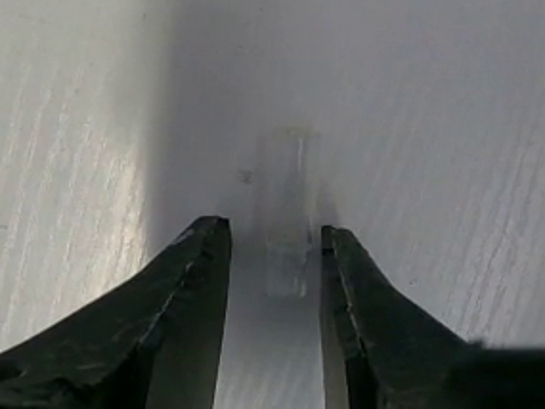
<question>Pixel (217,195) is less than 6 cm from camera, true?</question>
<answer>no</answer>
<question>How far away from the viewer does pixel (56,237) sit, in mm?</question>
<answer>152 mm from the camera.</answer>
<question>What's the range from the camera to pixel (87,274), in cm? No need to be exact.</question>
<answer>It's roughly 15 cm from the lens.</answer>
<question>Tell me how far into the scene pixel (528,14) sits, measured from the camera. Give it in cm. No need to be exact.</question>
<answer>Roughly 14 cm from the viewpoint.</answer>
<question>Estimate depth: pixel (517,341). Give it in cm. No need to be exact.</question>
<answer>It's about 16 cm away.</answer>
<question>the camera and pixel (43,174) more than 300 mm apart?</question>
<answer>no</answer>
